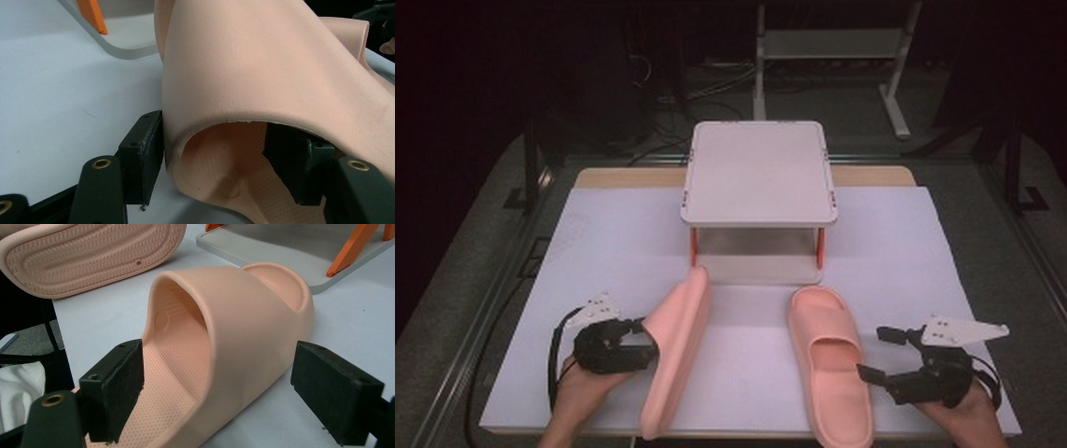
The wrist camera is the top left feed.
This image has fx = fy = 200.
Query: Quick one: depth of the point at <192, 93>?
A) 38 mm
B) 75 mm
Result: B
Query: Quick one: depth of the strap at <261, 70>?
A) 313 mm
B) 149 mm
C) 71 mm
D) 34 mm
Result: C
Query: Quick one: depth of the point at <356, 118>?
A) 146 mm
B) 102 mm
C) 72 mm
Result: C
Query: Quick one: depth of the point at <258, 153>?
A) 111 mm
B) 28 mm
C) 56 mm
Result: A
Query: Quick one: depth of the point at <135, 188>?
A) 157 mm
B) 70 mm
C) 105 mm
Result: B
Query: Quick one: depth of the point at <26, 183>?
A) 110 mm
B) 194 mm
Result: A
